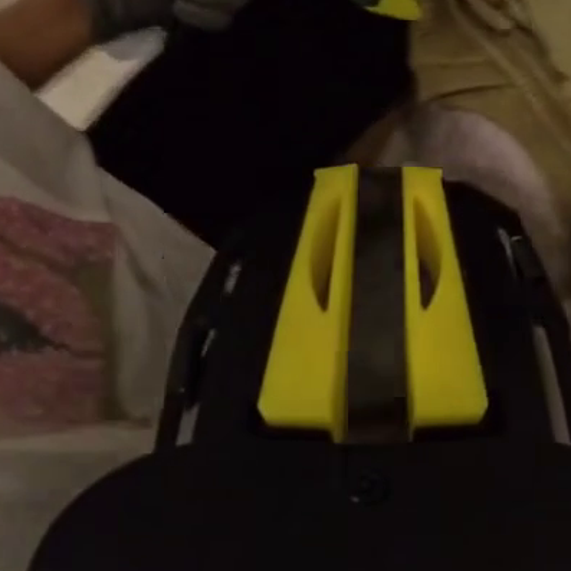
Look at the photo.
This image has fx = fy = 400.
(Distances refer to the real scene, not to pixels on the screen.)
The estimated distance from the spot at pixel (x=502, y=68) to the spot at pixel (x=522, y=75) is 0.016 m.
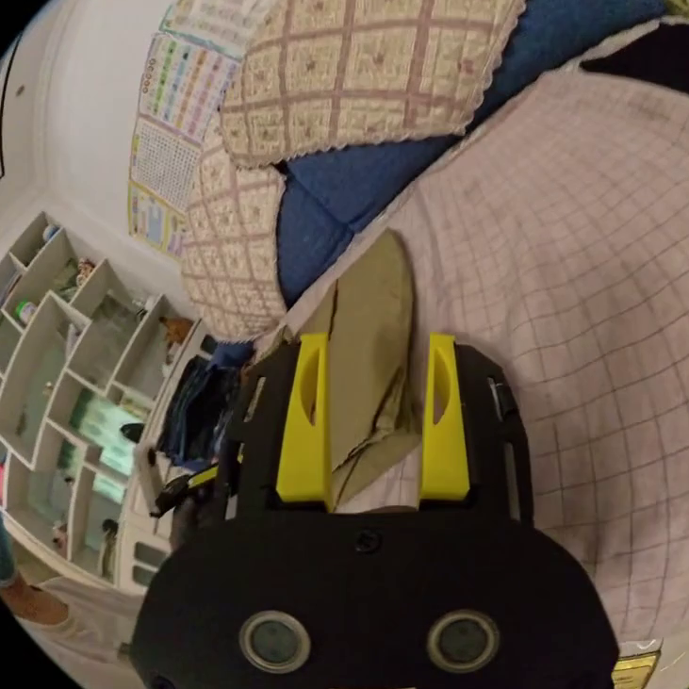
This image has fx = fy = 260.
The estimated distance from the spot at pixel (x=451, y=310) to the spot at pixel (x=245, y=297) is 0.814 m.
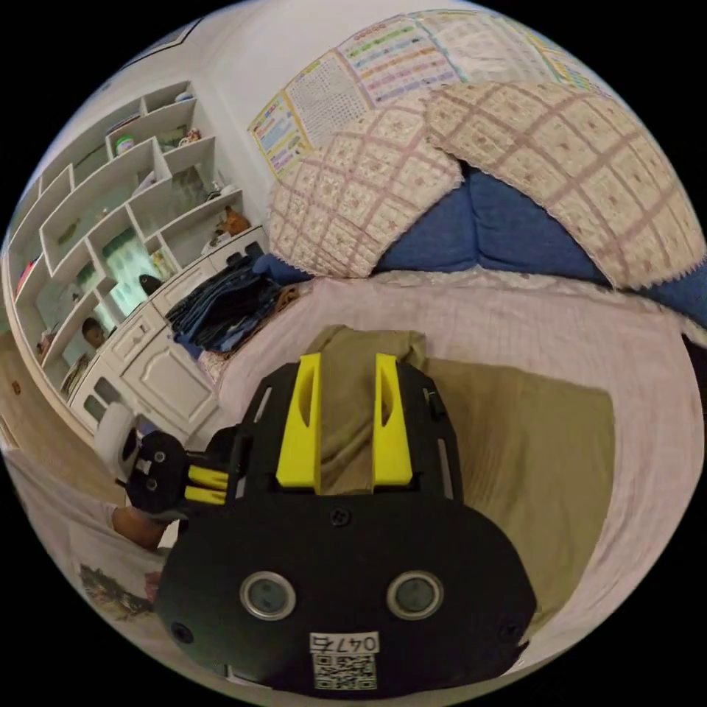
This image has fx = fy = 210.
The estimated distance from the spot at pixel (x=307, y=458) to the spot at pixel (x=289, y=311) is 0.638 m.
